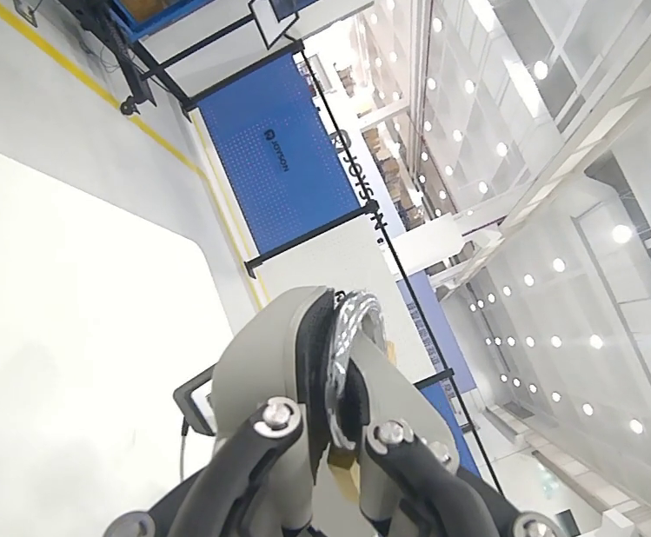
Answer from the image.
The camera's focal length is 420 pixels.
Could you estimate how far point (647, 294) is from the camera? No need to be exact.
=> 474 cm.
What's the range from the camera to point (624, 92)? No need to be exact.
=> 400 cm.
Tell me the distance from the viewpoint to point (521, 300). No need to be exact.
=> 712 cm.
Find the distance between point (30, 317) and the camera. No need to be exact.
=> 35 cm.
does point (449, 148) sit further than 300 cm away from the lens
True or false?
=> True.
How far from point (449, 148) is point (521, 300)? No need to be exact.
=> 286 cm.
